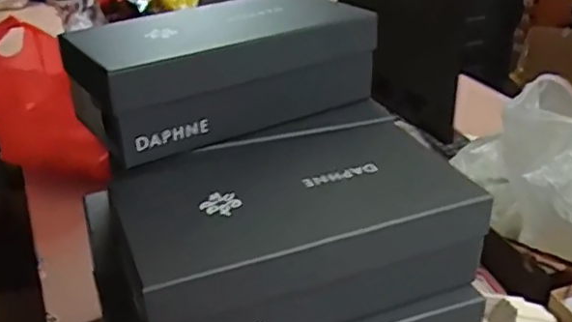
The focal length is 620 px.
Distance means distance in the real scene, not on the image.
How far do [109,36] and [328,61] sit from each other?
0.230 meters

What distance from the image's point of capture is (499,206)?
2.771 feet

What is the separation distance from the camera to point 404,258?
0.527 m

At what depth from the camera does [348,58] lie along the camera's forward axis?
679mm

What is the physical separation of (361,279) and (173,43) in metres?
0.317

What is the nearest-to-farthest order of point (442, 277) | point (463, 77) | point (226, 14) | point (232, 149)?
point (442, 277) < point (232, 149) < point (226, 14) < point (463, 77)

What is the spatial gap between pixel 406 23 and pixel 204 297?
73.1cm

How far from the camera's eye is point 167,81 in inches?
21.64

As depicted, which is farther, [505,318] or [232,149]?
[505,318]

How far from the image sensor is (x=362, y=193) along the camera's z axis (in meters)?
0.585

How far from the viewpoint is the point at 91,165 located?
1099 mm

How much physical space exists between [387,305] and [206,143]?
0.754ft

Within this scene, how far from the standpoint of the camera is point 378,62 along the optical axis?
3.526 feet

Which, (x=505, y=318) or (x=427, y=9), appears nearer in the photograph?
(x=505, y=318)

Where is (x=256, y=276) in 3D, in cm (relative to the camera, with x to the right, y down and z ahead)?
(-2.2, 8.6, 46.8)

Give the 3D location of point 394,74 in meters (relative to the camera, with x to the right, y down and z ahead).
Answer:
(0.191, -0.151, 1.103)

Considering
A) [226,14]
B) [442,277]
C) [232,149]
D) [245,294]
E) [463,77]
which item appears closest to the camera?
[245,294]

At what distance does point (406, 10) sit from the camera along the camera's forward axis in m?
1.036

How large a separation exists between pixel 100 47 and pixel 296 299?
34.6 cm

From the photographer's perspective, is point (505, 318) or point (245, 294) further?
point (505, 318)

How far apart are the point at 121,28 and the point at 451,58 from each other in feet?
2.209

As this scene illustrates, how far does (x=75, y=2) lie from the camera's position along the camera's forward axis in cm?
184.5

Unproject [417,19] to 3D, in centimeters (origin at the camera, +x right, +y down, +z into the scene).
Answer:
(22.1, -23.7, 105.5)
